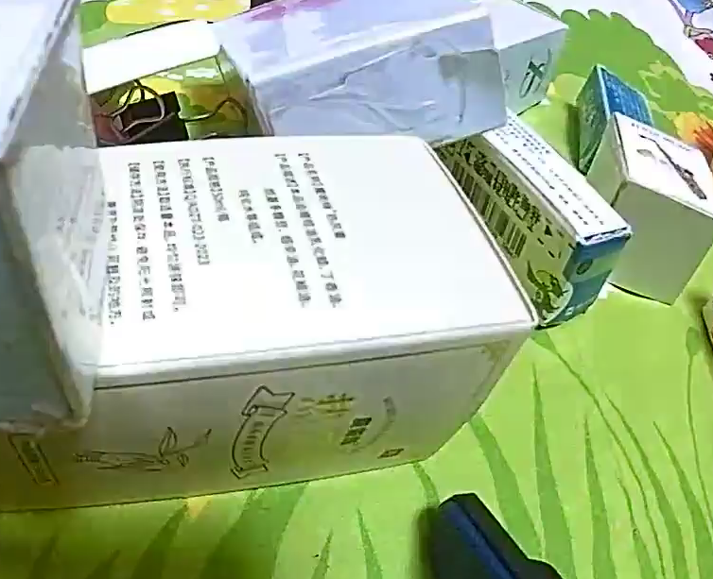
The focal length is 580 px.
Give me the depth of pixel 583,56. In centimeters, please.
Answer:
32.9 cm
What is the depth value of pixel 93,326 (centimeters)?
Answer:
6.5 cm
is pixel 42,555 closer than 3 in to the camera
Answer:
no
